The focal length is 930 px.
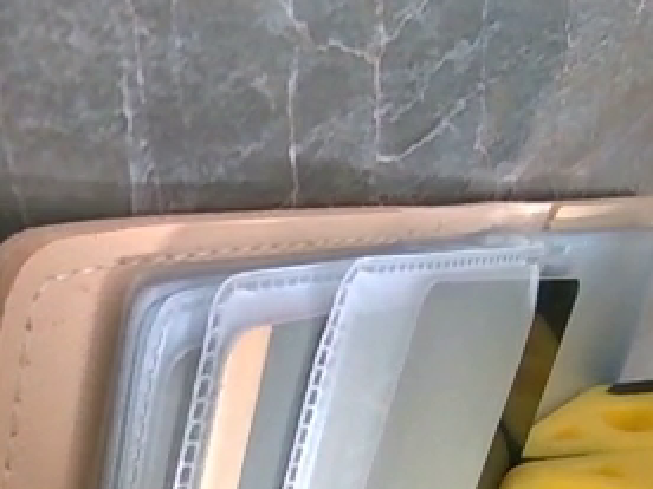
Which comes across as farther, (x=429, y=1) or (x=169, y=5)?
(x=429, y=1)

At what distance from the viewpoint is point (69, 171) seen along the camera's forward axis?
0.07 metres

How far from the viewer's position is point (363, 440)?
0.12m

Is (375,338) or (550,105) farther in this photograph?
(550,105)

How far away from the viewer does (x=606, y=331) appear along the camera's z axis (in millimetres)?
184

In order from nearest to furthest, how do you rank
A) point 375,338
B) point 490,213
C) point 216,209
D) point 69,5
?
1. point 69,5
2. point 216,209
3. point 375,338
4. point 490,213

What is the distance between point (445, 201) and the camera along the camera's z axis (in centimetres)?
12.7

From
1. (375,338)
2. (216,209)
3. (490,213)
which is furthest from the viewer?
(490,213)

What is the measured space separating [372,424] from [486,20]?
1.99 inches

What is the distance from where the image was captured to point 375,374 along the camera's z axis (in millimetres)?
112

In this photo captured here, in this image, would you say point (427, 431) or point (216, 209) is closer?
point (216, 209)

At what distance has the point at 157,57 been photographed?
0.08m

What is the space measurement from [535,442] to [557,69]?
0.198ft

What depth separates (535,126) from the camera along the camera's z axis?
142 millimetres

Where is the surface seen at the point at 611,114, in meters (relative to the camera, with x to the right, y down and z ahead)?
(0.045, -0.020, 0.165)

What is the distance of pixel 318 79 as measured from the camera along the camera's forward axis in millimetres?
96

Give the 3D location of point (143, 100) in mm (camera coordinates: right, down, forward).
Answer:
(-15, -12, 77)

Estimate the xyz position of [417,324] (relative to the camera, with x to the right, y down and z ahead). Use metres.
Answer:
(0.011, 0.010, 0.118)

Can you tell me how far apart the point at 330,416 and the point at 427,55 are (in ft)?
0.14

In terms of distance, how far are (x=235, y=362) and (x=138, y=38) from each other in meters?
0.03

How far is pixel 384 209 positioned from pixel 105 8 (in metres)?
0.05

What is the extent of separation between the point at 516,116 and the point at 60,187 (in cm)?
8.0

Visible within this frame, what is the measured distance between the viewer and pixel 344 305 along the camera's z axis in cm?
10.2
